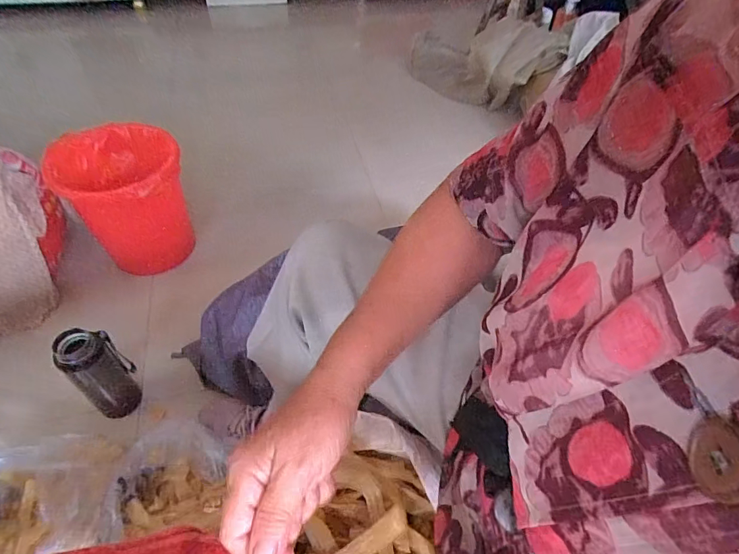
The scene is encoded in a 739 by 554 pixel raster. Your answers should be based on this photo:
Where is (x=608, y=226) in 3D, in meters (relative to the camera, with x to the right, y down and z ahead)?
(0.131, -0.028, 0.241)

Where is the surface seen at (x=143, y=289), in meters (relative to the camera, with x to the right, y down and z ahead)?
(-0.515, 0.028, 1.004)

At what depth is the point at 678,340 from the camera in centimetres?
18.3

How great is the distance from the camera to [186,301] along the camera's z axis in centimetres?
105.1

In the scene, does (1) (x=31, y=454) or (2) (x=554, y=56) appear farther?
(2) (x=554, y=56)

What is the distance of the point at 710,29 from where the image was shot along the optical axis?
18.2cm

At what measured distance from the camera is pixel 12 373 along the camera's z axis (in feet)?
2.788

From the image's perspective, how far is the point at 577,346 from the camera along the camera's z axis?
0.721 ft

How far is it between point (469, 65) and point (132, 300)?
52.15 inches

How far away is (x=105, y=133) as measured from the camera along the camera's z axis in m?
0.872

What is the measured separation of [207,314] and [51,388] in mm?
336

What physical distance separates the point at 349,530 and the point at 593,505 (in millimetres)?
387

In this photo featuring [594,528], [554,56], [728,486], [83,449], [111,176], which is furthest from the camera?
[554,56]

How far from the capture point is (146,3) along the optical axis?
64.77 inches

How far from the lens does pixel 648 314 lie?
0.189 metres

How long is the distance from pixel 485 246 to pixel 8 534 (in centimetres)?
75.0

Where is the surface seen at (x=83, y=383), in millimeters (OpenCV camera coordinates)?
(-450, 167, 692)

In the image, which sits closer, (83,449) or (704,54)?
(704,54)

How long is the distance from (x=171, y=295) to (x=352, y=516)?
2.375 feet

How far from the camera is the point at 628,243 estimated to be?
0.217m

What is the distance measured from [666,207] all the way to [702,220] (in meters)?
0.022

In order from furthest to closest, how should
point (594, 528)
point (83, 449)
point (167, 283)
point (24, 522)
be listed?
1. point (167, 283)
2. point (83, 449)
3. point (24, 522)
4. point (594, 528)

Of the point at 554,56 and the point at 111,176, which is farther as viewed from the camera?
the point at 554,56
